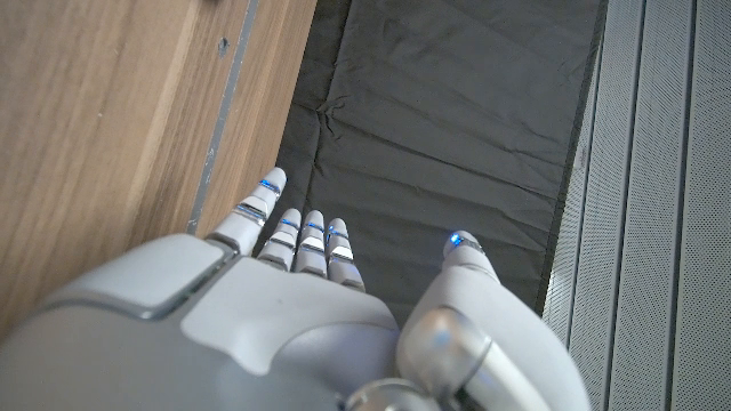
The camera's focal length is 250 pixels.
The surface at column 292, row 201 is 1.3 inches above the table.
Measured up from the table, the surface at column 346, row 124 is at 4.6 inches.
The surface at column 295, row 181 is 1.2 inches above the table.
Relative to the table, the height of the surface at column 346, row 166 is 5.5 inches.
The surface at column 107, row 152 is 0.0 inches above the table.
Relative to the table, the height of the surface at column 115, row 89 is 0.0 inches.
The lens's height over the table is 4.5 inches.
